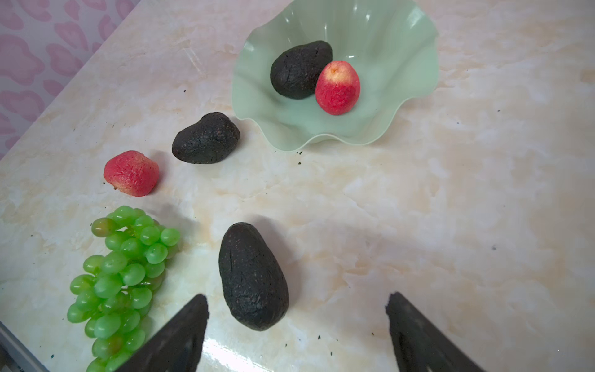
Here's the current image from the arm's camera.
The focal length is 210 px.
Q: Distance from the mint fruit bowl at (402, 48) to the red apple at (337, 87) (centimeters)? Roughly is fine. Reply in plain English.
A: Just about 9 centimetres.
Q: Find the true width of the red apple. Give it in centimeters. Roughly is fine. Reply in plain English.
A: Something like 5 centimetres.
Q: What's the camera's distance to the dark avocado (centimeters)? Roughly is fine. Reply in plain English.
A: Around 25 centimetres.
